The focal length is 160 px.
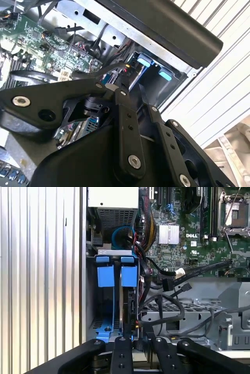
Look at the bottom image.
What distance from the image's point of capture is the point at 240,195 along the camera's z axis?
0.344 m

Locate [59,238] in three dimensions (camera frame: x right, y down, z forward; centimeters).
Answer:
(-14.6, -9.7, 34.3)

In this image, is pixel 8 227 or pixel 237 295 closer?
pixel 237 295

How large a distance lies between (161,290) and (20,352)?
34.7cm

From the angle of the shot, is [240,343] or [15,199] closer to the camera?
[240,343]

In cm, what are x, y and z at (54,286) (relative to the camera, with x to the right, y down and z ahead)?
(-15.8, 1.0, 34.3)

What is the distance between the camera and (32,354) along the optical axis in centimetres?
34.4

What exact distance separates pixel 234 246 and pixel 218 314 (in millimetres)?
204

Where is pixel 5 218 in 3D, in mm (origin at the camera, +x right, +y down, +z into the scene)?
(-261, -139, 333)

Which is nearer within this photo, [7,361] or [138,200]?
[138,200]

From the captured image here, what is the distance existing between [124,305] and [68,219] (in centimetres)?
25.5

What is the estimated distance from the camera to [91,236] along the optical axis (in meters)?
0.209

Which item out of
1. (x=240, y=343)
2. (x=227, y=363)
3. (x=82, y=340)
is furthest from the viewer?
(x=240, y=343)

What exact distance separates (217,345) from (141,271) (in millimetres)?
163

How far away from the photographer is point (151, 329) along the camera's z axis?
5.67 inches

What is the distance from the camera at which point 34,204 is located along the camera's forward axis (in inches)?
13.27

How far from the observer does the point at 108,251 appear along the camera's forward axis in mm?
200

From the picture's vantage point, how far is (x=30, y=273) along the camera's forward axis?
1.112 ft

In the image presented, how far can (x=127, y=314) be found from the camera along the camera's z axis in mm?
209

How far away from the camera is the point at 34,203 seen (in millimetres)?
337

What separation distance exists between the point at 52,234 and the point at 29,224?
0.053 meters

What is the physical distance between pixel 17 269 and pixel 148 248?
0.288m

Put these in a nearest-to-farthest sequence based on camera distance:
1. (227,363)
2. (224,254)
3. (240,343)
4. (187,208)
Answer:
(227,363) → (240,343) → (187,208) → (224,254)
